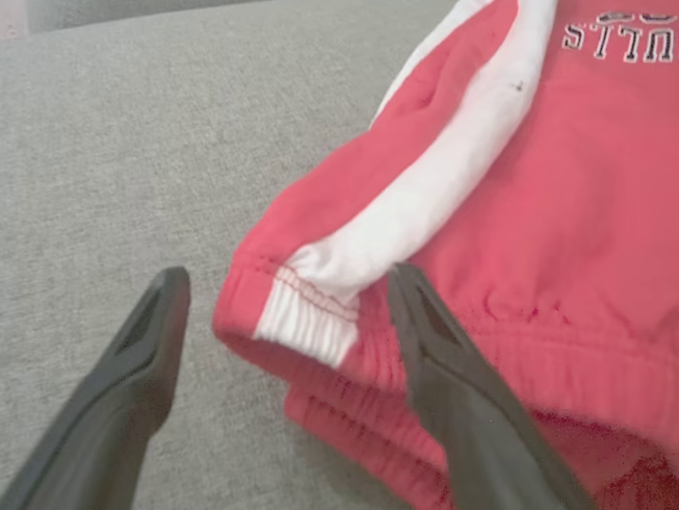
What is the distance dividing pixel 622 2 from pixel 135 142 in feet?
0.808

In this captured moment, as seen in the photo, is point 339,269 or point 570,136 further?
point 570,136

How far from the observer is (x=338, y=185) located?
12.9 cm

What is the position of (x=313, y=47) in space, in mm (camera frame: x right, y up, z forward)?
(-13, 106, 256)

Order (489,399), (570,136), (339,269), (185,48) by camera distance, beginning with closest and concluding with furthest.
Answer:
(489,399) → (339,269) → (570,136) → (185,48)

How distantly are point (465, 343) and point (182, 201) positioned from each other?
0.125 m

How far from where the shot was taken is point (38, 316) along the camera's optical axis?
145mm

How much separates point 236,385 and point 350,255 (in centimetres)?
5.6

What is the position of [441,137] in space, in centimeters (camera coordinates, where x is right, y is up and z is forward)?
(3.0, 3.5, 15.3)

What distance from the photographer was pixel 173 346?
85 millimetres

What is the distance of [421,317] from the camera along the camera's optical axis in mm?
90

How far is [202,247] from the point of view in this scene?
16.6cm

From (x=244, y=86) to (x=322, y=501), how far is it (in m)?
0.176

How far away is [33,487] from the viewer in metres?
0.058

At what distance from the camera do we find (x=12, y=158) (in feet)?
0.617

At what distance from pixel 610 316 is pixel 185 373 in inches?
4.09

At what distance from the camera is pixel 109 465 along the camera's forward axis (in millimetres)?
64

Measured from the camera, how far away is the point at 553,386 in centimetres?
9.8

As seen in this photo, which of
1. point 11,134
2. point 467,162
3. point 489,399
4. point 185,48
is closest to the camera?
point 489,399

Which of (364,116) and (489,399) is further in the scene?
(364,116)

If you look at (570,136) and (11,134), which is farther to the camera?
(11,134)

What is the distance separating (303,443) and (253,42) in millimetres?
207

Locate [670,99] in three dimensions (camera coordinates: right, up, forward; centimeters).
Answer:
(12.3, 5.8, 19.7)
